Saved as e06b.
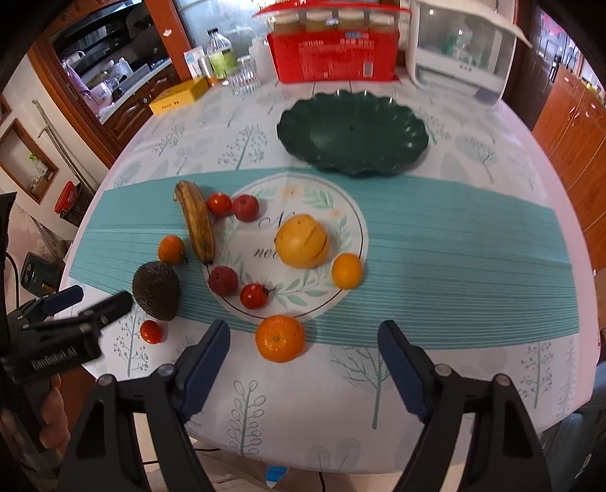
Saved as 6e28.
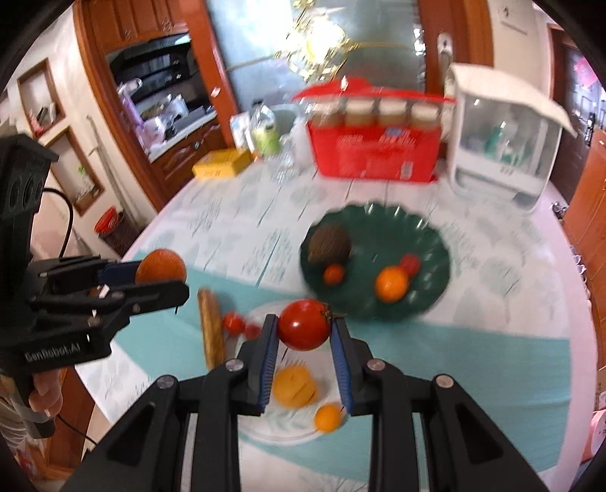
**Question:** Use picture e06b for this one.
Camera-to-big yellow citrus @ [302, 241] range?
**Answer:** About 21.0 centimeters.

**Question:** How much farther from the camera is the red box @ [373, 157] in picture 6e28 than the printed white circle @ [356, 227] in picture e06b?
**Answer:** 18.4 centimeters.

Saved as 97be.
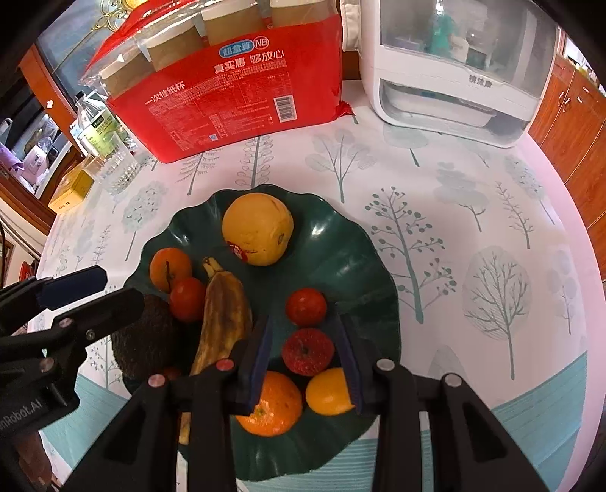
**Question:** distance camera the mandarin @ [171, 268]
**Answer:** About 16.4 centimeters.

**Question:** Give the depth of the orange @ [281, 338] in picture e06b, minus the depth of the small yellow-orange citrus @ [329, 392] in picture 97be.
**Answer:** 7.3 centimeters.

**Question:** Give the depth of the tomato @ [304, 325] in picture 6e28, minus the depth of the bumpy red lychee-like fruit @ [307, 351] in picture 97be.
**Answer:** -2.6 centimeters.

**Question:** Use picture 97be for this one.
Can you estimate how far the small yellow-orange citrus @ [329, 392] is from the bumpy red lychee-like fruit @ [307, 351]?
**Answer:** About 2.9 centimeters.

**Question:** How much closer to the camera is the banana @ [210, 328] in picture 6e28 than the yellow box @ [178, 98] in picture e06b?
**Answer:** 18.7 centimeters.

